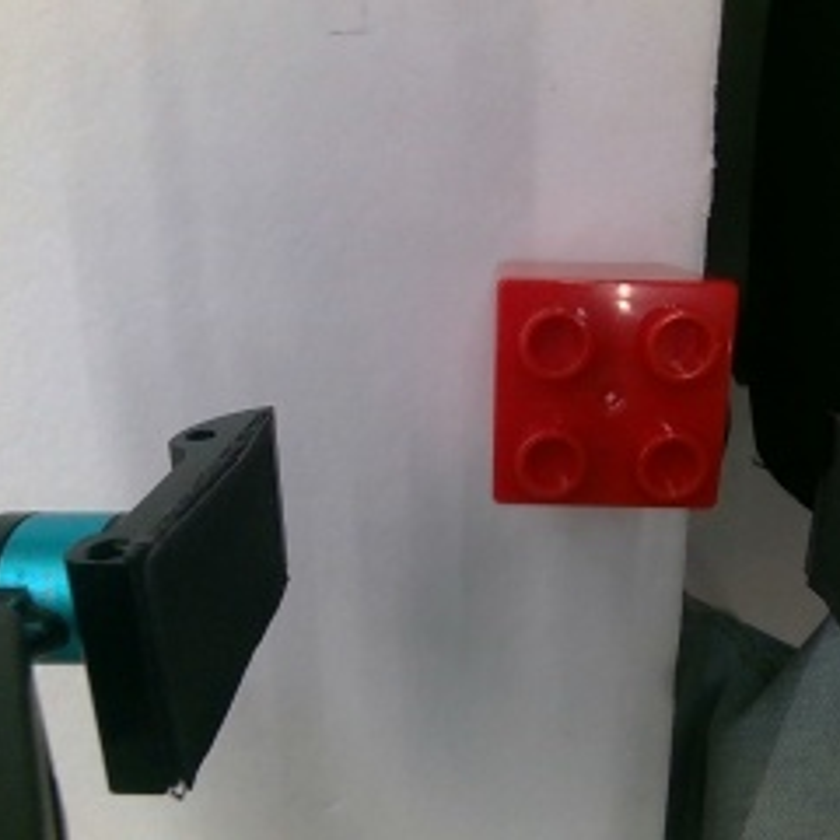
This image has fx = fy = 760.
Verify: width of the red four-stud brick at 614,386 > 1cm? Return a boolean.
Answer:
true
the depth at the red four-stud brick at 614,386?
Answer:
10.1cm
